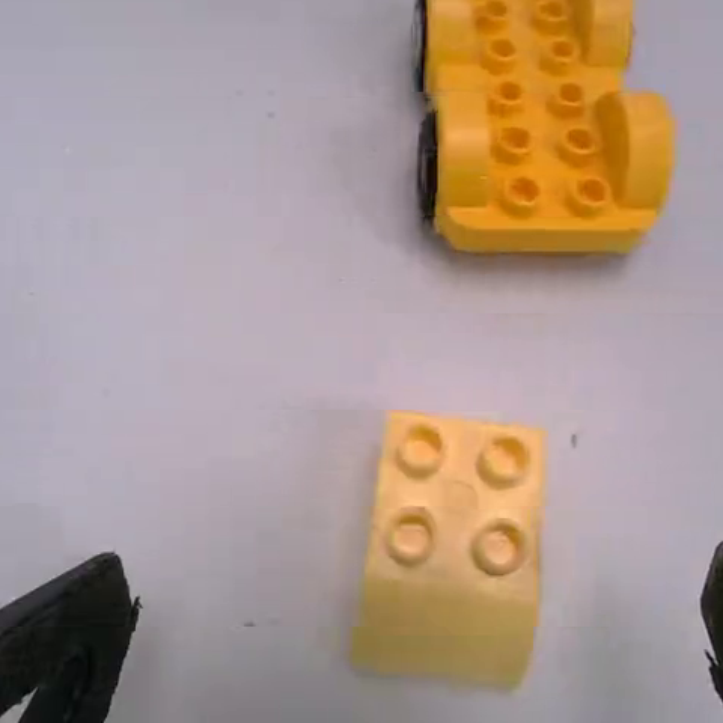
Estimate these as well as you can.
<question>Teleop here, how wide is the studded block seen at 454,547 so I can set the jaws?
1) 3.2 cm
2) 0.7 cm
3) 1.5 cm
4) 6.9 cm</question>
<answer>1</answer>
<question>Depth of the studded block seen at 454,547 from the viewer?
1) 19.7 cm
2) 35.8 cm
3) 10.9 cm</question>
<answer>3</answer>
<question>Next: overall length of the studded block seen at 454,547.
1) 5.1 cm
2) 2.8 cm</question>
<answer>1</answer>
